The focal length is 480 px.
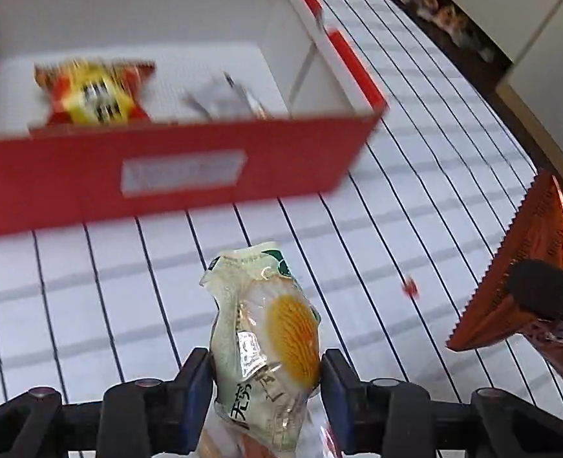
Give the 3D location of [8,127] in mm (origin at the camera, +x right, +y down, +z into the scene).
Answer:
(-221, -85, 343)

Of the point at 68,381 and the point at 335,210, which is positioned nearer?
the point at 68,381

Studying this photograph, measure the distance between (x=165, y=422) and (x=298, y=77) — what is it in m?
0.366

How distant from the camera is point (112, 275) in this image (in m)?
0.308

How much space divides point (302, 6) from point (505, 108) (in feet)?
6.359

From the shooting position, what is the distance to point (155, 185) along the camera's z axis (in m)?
0.305

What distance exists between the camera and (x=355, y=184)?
16.51 inches

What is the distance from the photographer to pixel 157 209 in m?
0.333

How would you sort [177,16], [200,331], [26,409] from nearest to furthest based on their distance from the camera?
[26,409], [200,331], [177,16]

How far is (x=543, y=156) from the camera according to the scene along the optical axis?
74.83 inches

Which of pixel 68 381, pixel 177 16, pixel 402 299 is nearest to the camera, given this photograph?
pixel 68 381

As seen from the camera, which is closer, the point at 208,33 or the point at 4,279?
the point at 4,279

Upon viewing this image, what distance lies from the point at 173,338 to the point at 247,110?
0.610 ft

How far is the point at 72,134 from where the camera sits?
0.235 m

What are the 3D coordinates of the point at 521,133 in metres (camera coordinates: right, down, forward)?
(1.066, -0.429, 1.938)

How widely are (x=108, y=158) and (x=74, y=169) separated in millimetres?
22

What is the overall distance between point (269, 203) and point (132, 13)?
8.61 inches

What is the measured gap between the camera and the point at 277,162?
1.078ft

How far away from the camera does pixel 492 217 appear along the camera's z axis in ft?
1.492

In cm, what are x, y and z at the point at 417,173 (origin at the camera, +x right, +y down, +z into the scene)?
(13.1, -5.4, 45.3)

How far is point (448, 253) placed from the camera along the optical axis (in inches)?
16.10

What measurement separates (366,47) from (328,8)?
8.4 centimetres

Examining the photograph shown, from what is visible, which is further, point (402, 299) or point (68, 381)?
point (402, 299)
